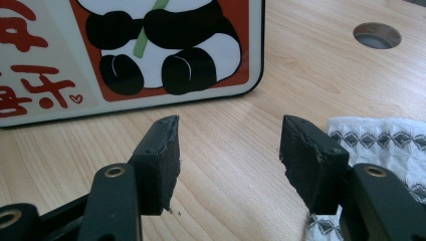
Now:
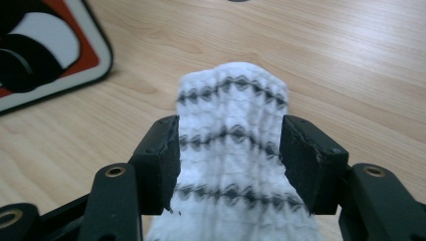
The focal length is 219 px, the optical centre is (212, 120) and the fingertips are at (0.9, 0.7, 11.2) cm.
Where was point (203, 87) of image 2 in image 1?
[364, 134]
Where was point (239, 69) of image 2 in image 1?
[417, 128]
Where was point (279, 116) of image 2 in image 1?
out of view
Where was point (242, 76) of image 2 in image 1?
[421, 136]
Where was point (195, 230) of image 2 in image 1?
out of view
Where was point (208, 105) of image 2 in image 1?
[367, 152]
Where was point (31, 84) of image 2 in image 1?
[184, 89]
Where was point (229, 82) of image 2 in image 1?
[406, 139]
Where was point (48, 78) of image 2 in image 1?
[200, 87]
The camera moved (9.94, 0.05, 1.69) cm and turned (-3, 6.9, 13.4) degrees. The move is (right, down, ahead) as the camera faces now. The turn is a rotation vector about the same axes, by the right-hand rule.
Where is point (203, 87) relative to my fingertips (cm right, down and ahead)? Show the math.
Match in image 1: (364, 134)
Lens distortion: small
Without the rotation = (364, 134) rotated by (3, -6.9, -13.4) degrees = (326, 92)
Disparity in x = 326 − 203 = 123 px
Pixels from centre = 326 − 212 = 114 px
Depth = (focal length × move right − pixels from centre × move ahead) ÷ disparity = (219 × 9.94 − 114 × 1.69) ÷ 123 = (2176.86 − 192.66) ÷ 123 = 1984.2 ÷ 123 = 16.1 cm
Right of the camera = (x − centre x) × depth ÷ focal length = (203 − 212) × 16.1 ÷ 219 = -0.7 cm
Down from the camera = (y − centre y) × depth ÷ focal length = (87 − 120) × 16.1 ÷ 219 = -2.4 cm
Offset = (right, down, depth) − fingertips = (-0.7, -2.4, 16.1) − (0.9, 0.7, 11.2) = (-1.6, -3.1, 4.9) cm
Between the fingers? no
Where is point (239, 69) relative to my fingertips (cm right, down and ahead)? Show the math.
Match in image 1: (417, 128)
Lens distortion: small
Without the rotation = (417, 128) rotated by (3, -6.9, -13.4) degrees = (369, 76)
Disparity in x = 369 − 239 = 130 px
Pixels from centre = 369 − 212 = 157 px
Depth = (focal length × move right − pixels from centre × move ahead) ÷ disparity = (219 × 9.94 − 157 × 1.69) ÷ 130 = (2176.86 − 265.33) ÷ 130 = 1911.53 ÷ 130 = 14.7 cm
Right of the camera = (x − centre x) × depth ÷ focal length = (239 − 212) × 14.7 ÷ 219 = 1.8 cm
Down from the camera = (y − centre y) × depth ÷ focal length = (69 − 120) × 14.7 ÷ 219 = -3.4 cm
Offset = (right, down, depth) − fingertips = (1.8, -3.4, 14.7) − (0.9, 0.7, 11.2) = (0.9, -4.1, 3.5) cm
Between the fingers? no
